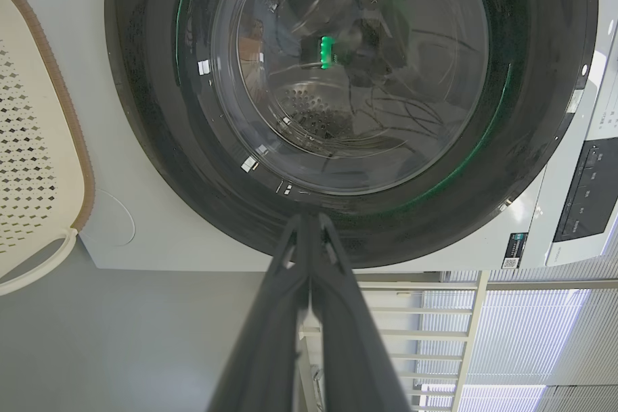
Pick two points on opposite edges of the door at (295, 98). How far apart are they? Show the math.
Real size ≈ 44.0 cm
Edges: (120, 98), (578, 98)
Size in pixels = 578 − 120 = 458 px
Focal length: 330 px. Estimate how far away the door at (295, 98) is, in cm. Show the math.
Depth = focal length × real size / size in pixels = 330 × 44.0 / 458 = 31.7 cm
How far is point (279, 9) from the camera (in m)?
0.336
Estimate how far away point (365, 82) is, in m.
0.357
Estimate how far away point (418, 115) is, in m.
0.357
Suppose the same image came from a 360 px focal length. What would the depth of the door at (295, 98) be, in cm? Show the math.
Depth = focal length × real size / size in pixels = 360 × 44.0 / 458 = 34.6 cm
